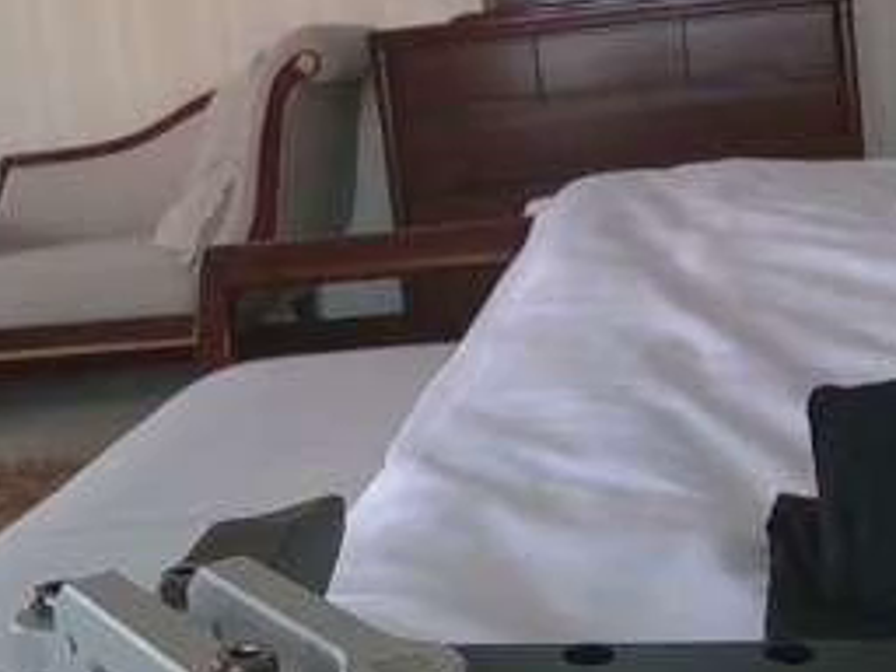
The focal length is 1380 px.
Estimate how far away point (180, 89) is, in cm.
388.7
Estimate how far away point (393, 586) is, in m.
0.52
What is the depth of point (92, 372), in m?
3.79
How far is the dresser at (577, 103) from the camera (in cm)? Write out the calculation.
Actual size ~ 114.3 cm
Edges: (385, 128), (854, 69)
Size in the image = sqrt((854 - 385)**2 + (128 - 69)**2) = 473 px
Depth = focal length * actual size / size in the image = 1380 * 114.3 / 473 = 333.5 cm
